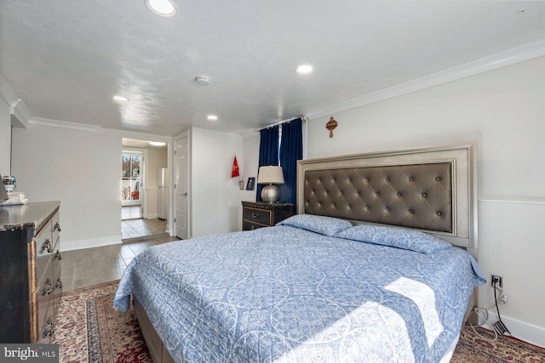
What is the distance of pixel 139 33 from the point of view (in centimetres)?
158

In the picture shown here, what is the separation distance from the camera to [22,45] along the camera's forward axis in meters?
1.71

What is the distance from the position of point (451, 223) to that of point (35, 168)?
18.5 feet

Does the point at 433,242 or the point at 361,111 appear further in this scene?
the point at 361,111

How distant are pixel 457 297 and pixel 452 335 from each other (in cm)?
24

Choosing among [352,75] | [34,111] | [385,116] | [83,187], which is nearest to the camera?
[352,75]

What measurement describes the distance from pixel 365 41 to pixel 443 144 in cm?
120

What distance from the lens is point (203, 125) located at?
4160mm

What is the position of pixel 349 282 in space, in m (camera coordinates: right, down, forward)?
(0.38, 0.50, 1.17)

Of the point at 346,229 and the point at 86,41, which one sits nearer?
the point at 86,41

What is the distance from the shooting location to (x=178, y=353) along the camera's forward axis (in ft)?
3.30

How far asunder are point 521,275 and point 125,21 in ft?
10.8

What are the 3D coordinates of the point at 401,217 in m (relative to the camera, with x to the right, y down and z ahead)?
(1.23, 0.34, 2.23)

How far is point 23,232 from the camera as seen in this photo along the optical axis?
3.54 feet

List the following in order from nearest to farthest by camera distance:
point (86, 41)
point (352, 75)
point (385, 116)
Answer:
point (86, 41)
point (352, 75)
point (385, 116)

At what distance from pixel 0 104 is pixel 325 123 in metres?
3.66

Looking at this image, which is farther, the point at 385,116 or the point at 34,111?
the point at 34,111

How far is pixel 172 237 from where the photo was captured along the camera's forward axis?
4.98m

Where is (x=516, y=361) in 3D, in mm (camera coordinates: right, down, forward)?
(1600, 1184, 1539)

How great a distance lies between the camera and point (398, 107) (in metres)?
2.47

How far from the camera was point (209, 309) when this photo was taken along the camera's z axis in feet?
3.18

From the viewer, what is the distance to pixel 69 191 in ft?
13.3

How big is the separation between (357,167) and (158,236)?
4.37m
